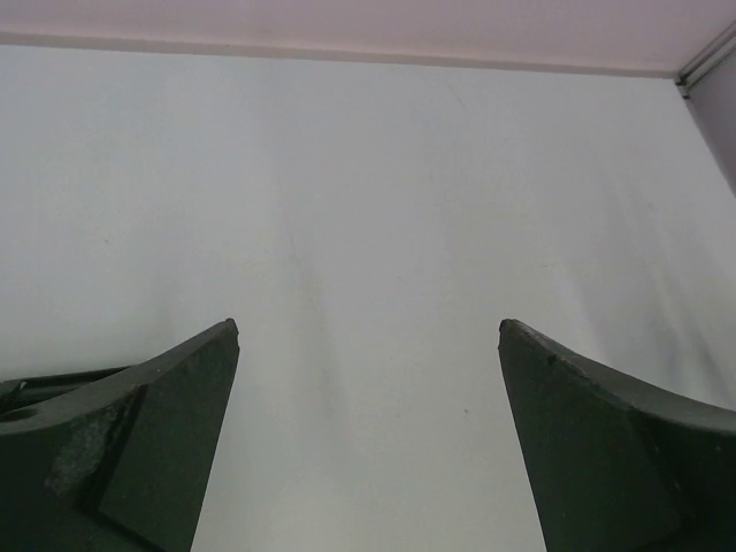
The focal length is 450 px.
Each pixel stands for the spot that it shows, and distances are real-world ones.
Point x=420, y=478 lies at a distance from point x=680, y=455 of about 0.378 m.
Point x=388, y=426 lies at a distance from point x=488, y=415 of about 0.104 m.
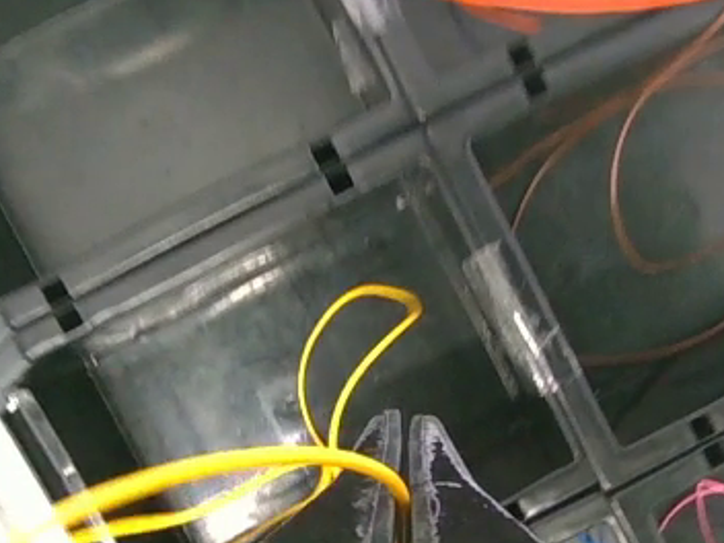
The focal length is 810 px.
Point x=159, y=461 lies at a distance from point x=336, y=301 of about 0.094 m.
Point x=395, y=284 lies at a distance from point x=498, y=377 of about 0.054 m.
